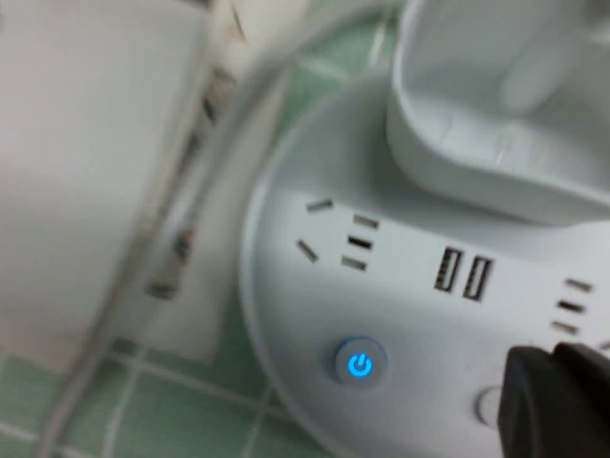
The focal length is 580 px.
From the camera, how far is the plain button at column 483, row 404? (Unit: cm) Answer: Around 16.7 cm.
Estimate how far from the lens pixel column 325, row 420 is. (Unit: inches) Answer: Maybe 6.9 in.
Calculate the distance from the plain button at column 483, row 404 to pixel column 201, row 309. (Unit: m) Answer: roughly 0.099 m
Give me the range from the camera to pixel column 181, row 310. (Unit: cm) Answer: The camera is 20.3 cm from pixel column 181, row 310.
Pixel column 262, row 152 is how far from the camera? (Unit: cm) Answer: It's about 19.7 cm away.
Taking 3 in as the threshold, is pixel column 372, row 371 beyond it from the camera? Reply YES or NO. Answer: YES
